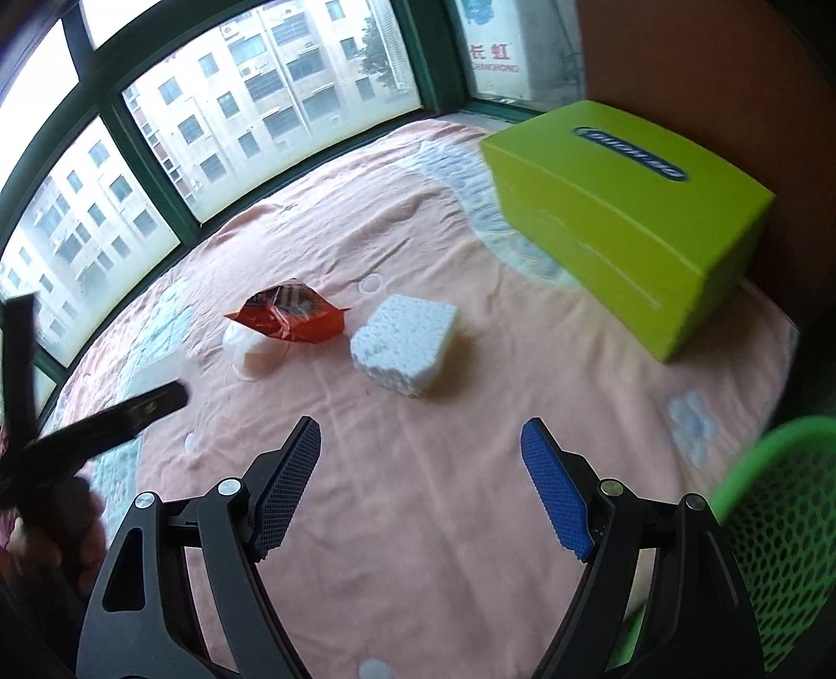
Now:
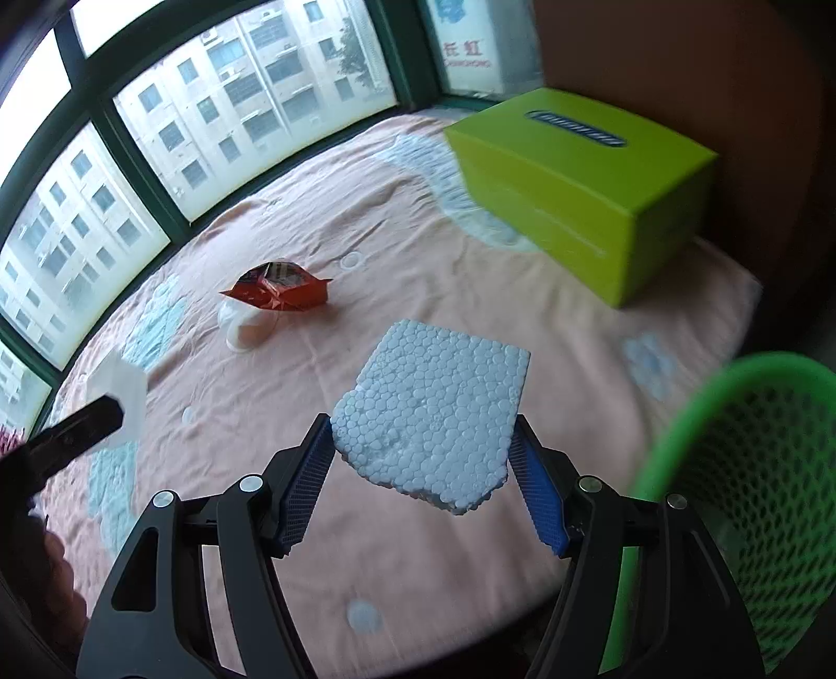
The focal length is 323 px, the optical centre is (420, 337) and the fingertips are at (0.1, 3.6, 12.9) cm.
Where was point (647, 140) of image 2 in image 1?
[706, 173]
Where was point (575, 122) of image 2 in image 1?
[628, 145]
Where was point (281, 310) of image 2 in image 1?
[292, 340]
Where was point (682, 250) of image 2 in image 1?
[729, 296]
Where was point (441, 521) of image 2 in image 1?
[463, 594]
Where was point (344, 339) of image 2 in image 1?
[362, 380]
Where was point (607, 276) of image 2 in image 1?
[660, 330]
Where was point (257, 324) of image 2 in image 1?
[265, 351]
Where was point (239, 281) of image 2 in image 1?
[246, 304]
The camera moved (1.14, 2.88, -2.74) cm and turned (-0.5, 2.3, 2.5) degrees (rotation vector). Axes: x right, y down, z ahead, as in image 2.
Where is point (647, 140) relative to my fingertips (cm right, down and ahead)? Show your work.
Same point in image 1: (706, 173)
Lens distortion: too large to triangulate
Estimated depth ≈ 15.9 cm
Right of the camera ≈ 16.7 cm
Down from the camera ≈ -14.5 cm
Offset = (right, down, depth) - fingertips = (16.7, -14.5, 15.9) - (0.1, 3.6, 12.9) = (16.6, -18.1, 3.0) cm
Would closing now pinch that exact spot? no
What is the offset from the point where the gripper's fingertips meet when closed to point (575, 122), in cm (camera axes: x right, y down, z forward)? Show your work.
Same point in image 1: (628, 145)
Lens distortion: too large to triangulate
Estimated depth ≈ 19.6 cm
Right of the camera ≈ 12.5 cm
Down from the camera ≈ -17.5 cm
Offset = (right, down, depth) - fingertips = (12.5, -17.5, 19.6) - (0.1, 3.6, 12.9) = (12.4, -21.1, 6.7) cm
Would closing now pinch that exact spot? no
